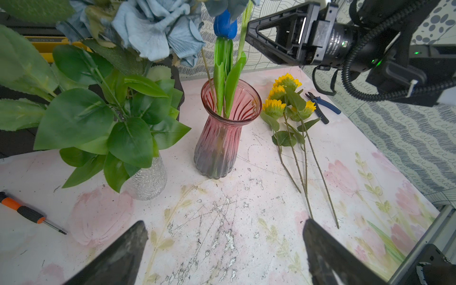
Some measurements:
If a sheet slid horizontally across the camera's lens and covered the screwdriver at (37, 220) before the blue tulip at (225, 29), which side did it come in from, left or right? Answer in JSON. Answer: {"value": "left"}
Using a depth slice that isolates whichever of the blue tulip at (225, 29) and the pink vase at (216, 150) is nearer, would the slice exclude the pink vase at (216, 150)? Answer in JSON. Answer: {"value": "yes"}
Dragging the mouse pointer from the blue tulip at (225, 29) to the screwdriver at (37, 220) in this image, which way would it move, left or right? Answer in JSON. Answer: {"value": "left"}
